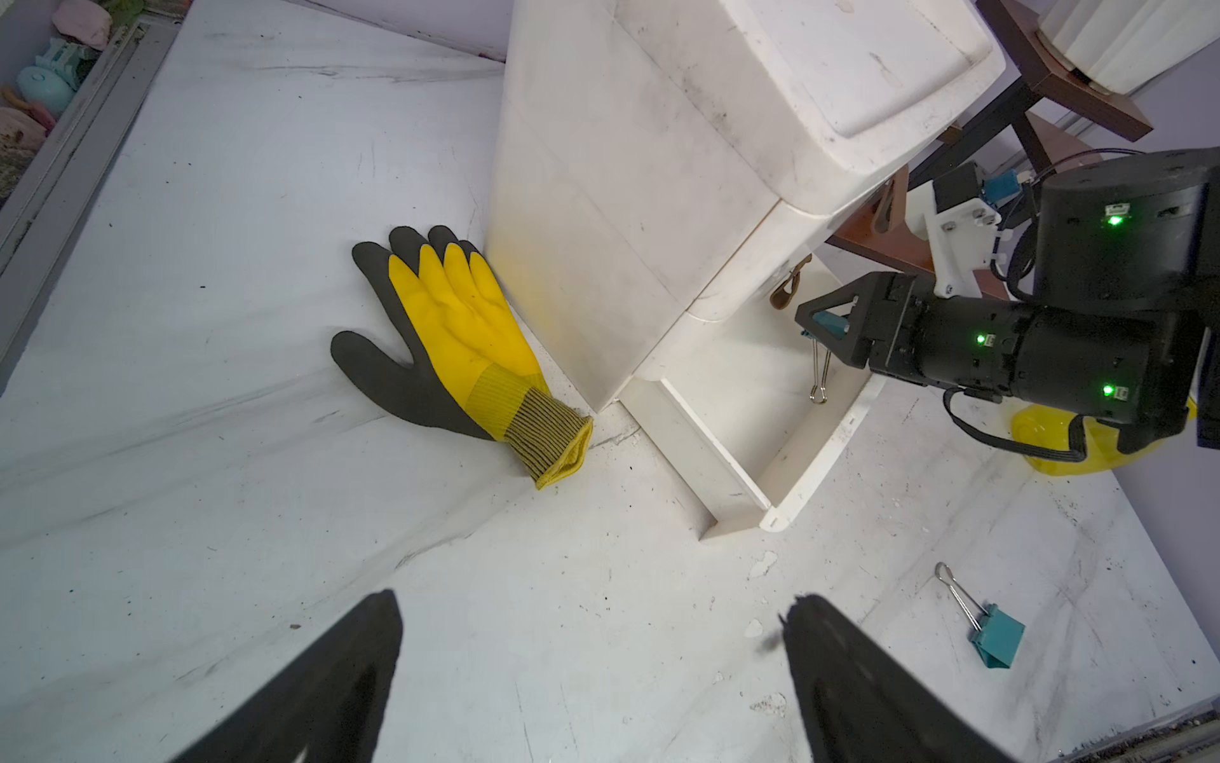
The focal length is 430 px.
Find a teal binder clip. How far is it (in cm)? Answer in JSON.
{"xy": [997, 634], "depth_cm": 38.9}
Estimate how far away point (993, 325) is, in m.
0.268
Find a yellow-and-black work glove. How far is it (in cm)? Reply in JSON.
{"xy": [472, 388], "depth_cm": 31.1}
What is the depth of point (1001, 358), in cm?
26.2
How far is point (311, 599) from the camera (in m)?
0.256
